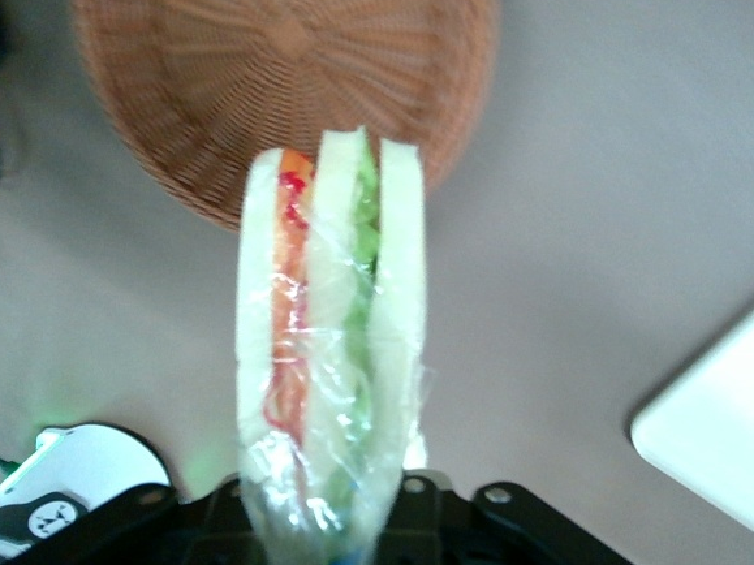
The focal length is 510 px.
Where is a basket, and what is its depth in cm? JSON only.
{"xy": [284, 68], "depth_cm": 39.4}
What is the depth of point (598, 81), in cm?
36.6
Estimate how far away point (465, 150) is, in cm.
40.0
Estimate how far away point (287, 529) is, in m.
0.10
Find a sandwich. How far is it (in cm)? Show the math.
Location: (331, 353)
Edge pixels: (236, 356), (421, 356)
Apparent size = 421 - 236 = 185 px
Real size ≈ 4.0 cm
Depth = focal length * real size / apparent size = 510 * 4.0 / 185 = 11.0 cm
